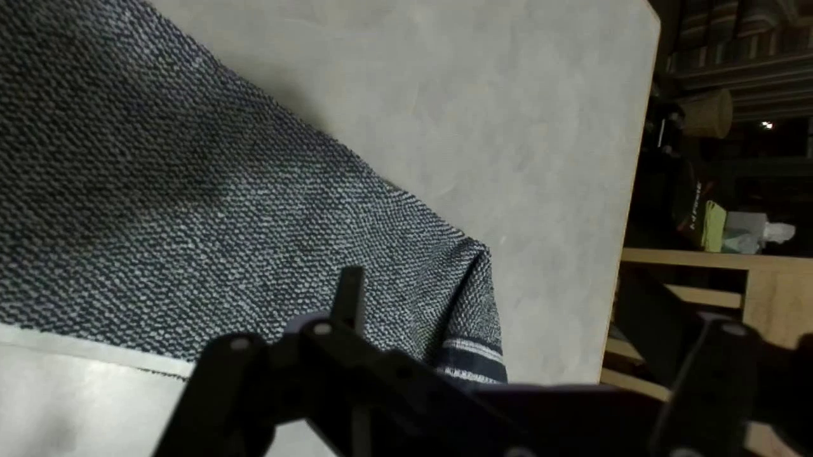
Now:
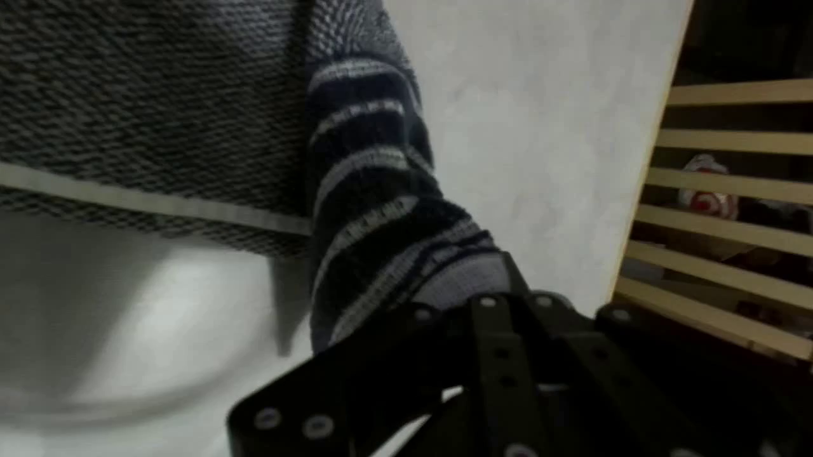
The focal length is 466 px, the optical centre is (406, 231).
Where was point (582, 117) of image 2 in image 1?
[575, 305]
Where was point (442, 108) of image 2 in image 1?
[510, 313]
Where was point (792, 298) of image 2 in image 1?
hidden
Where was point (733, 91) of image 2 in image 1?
[642, 253]
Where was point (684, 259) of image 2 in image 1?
[618, 377]
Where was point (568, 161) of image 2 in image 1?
[568, 333]
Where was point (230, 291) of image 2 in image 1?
hidden
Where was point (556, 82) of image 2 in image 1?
[562, 287]
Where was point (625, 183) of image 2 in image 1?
[597, 342]
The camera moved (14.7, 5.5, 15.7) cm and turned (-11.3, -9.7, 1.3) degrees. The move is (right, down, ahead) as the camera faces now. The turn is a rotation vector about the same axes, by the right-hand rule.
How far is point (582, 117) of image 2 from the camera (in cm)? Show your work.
In image 1: (575, 305)
Lens distortion: small
With the camera's turn undone = (575, 305) rotated by (11.3, 9.7, -1.3) degrees = (669, 209)
Parallax in y = 209 - 117 = 92 px
Pixels from centre = 209 - 231 = -22 px
Depth = (focal length * move down - pixels from centre * move ahead) / parallax = (466 * 5.5 - (-22) * 15.7) / 92 = (2563 - (-345.4)) / 92 = 2908.4 / 92 = 31.6 cm
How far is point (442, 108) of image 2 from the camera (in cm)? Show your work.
In image 1: (510, 313)
Lens distortion: small
With the camera's turn undone = (510, 313) rotated by (11.3, 9.7, -1.3) degrees = (596, 219)
Parallax in x = 596 - 442 = 154 px
Pixels from centre = 596 - 406 = 190 px
Depth = (focal length * move right - pixels from centre * move ahead) / parallax = (466 * 14.7 - 190 * 15.7) / 154 = (6850.2 - 2983) / 154 = 3867.2 / 154 = 25.1 cm
